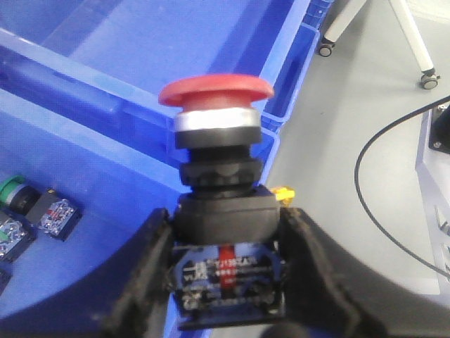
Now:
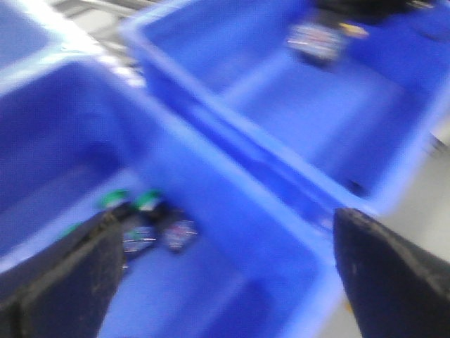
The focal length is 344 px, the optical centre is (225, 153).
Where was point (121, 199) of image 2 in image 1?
out of view
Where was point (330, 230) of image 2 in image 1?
hidden
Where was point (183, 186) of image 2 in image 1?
[38, 163]
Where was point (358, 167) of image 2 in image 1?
hidden
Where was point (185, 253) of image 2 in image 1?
[74, 233]
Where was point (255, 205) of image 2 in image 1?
[115, 163]
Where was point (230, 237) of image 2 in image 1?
[112, 203]
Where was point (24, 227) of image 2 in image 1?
out of view
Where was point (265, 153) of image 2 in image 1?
[117, 100]
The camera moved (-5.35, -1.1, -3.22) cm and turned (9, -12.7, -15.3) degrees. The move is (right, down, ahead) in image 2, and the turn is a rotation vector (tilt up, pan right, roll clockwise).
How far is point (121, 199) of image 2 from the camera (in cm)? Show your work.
Same point in image 1: out of view, so can't triangulate
Estimated depth ~ 40.1 cm
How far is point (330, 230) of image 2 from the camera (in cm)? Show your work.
Same point in image 1: hidden, so can't triangulate
Estimated depth ~ 33.1 cm
